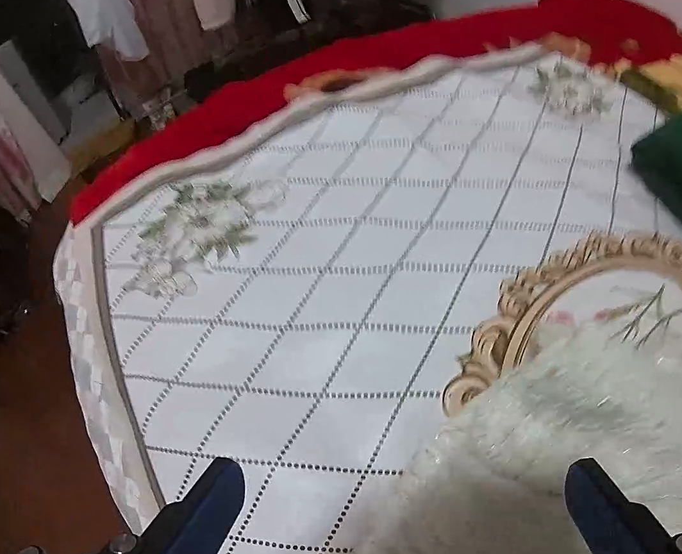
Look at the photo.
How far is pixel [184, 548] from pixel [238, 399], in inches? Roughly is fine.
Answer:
9
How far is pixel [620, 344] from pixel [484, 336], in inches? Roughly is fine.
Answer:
5
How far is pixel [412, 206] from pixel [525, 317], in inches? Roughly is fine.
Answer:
6
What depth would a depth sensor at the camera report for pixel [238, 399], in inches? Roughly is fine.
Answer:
12
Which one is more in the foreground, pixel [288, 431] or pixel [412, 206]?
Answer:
pixel [288, 431]
